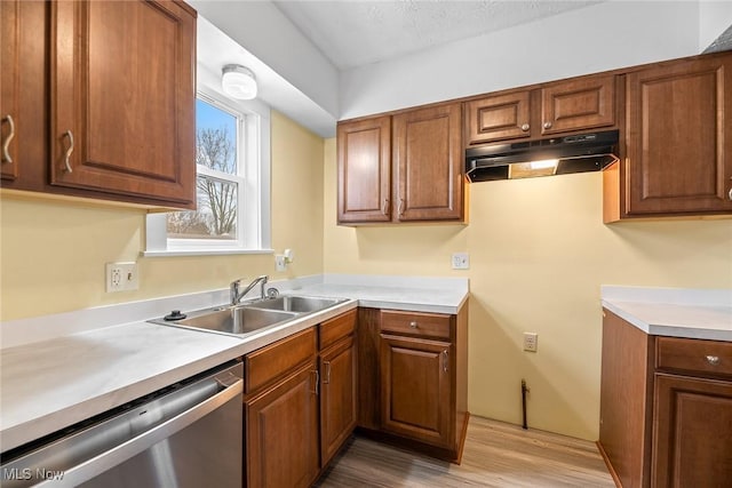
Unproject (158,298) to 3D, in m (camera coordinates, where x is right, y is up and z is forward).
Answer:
(-0.95, -0.25, 1.46)

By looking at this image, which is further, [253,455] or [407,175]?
[407,175]

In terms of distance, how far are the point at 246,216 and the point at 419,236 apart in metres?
1.24

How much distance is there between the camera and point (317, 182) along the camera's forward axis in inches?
106

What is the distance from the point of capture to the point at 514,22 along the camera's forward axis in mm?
1902

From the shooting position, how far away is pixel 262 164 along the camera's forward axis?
213 centimetres

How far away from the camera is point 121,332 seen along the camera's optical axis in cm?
122

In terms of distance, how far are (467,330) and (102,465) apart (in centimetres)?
202

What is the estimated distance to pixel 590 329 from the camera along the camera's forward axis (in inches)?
78.5

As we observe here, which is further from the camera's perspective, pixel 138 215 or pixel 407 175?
pixel 407 175

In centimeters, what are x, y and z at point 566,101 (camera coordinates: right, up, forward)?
(113, 80, 178)

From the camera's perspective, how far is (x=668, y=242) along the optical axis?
1823 millimetres

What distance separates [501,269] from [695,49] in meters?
1.47

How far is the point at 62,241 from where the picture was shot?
1154mm

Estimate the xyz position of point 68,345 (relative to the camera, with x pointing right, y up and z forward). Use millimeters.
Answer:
(-989, -338, 1056)

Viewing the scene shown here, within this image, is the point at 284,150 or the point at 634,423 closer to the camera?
the point at 634,423

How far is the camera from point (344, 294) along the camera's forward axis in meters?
2.16

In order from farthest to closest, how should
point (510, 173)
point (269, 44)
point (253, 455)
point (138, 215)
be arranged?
point (510, 173)
point (269, 44)
point (138, 215)
point (253, 455)

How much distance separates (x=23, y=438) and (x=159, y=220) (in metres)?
1.06

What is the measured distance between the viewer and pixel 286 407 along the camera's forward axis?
132 cm

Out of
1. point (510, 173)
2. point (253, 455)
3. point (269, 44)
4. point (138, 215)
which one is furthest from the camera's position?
point (510, 173)

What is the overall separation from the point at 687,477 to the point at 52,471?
2136 millimetres

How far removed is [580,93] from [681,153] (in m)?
0.57
